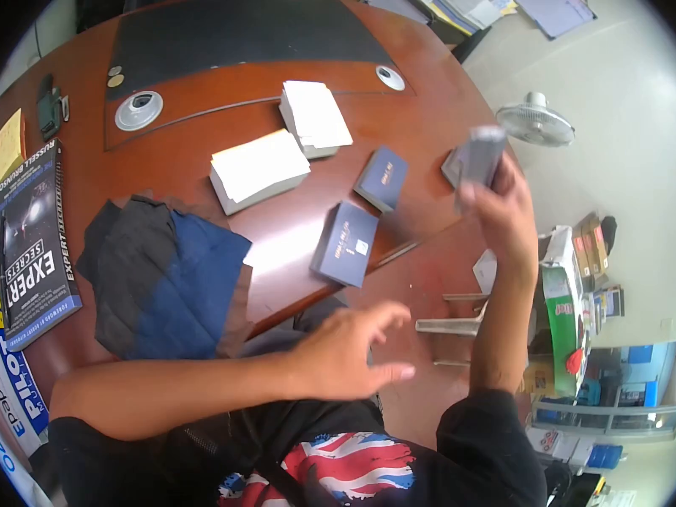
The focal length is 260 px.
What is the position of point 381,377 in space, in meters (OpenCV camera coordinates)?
(0.041, 0.118, 0.226)

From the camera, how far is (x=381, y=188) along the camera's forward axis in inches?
12.67

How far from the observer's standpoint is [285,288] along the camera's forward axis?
0.375 metres

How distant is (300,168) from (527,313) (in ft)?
1.055

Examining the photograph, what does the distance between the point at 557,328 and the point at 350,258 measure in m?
1.432

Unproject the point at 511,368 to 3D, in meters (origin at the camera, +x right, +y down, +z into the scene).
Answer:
(0.241, 0.157, 0.273)

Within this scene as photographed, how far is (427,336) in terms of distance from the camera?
1.299 metres

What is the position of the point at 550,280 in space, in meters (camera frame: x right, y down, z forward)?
(1.055, 0.118, 0.964)

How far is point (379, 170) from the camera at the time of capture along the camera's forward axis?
330mm

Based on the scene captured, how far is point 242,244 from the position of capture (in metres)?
0.255

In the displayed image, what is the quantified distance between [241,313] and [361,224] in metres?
0.164

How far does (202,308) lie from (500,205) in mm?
301

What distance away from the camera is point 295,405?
12.76 inches

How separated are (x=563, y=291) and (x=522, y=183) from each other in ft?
3.862

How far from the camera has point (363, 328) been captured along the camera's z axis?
0.767 ft

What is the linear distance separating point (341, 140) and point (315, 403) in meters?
0.359

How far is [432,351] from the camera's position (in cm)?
129.8

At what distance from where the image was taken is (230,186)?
21.7 centimetres
